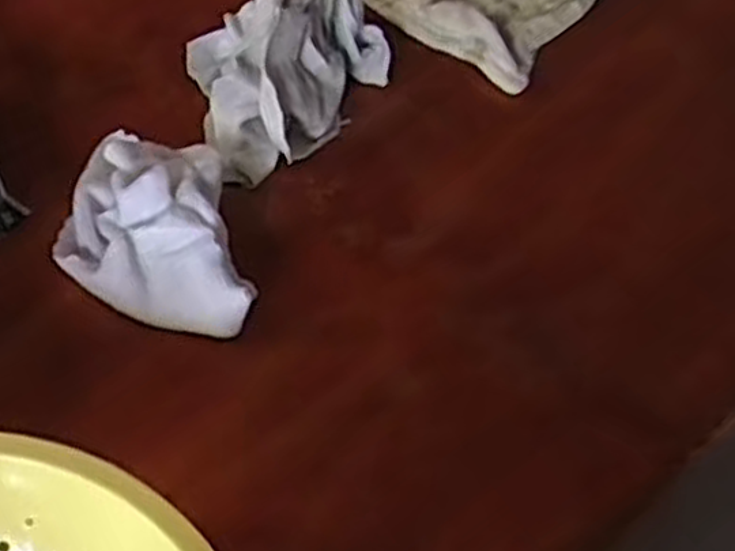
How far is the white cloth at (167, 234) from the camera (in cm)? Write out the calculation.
Opposite edges: (154, 142), (154, 327)
Physical size ~ 10.3 cm
Size in the image = 327 - 142 = 185 px
Focal length ~ 990 px
Depth = focal length * physical size / size in the image = 990 * 10.3 / 185 = 55.1 cm
